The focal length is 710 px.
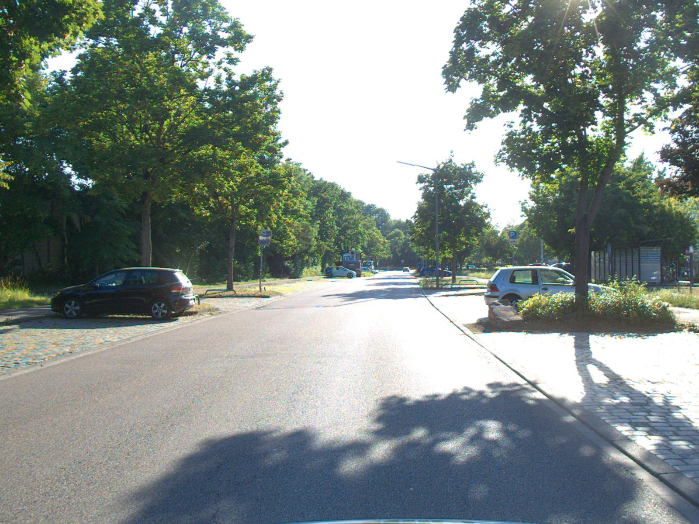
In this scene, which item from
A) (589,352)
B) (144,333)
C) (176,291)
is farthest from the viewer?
(176,291)

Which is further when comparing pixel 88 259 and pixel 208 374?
pixel 88 259

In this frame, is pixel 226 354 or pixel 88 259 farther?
pixel 88 259

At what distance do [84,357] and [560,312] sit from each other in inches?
420

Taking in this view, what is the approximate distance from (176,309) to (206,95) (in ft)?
22.2

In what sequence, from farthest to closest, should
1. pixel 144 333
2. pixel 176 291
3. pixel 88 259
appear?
1. pixel 88 259
2. pixel 176 291
3. pixel 144 333

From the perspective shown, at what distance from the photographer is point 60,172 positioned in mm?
35179

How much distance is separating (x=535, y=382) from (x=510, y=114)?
37.3 ft

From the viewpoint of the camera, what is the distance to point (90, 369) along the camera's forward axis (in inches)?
454

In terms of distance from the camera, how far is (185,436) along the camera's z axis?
6556 millimetres

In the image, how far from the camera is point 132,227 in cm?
4054

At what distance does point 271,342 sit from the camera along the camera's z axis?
49.1 ft

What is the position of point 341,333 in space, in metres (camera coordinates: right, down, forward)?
(-0.17, 1.61, 16.59)

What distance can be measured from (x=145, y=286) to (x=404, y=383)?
44.6 feet

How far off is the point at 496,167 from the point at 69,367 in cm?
1124

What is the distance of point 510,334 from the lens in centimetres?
1615

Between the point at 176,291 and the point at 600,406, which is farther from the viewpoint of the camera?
the point at 176,291

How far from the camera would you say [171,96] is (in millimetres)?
24109

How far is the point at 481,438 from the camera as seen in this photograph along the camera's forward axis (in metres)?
6.45

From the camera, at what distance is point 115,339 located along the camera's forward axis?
54.0 feet

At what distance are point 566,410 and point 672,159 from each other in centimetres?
2730

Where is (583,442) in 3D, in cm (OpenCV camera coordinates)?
(212, 156, 630)

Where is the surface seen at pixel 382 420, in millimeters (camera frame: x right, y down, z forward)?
(341, 1540, 7191)
